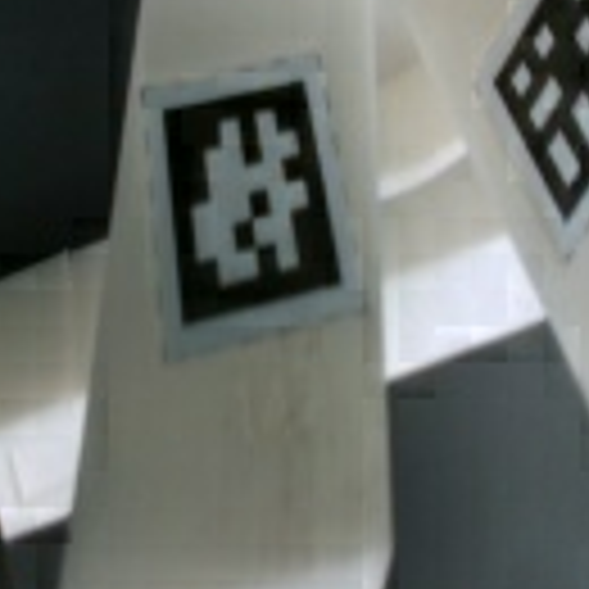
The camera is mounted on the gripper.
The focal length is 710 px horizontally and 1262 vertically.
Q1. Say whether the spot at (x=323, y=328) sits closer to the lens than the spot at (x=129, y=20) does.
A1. yes

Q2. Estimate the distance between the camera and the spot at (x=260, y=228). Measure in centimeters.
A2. About 9.2 centimetres from the camera.

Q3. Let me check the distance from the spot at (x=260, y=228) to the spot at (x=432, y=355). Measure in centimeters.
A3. I'd say 10.5 centimetres.

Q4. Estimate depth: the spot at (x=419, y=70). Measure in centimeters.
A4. Close to 17.7 centimetres.

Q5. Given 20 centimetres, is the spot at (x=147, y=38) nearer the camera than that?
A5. yes

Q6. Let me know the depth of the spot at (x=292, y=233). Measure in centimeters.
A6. Around 9.2 centimetres.

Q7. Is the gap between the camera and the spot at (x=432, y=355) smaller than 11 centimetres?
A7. no

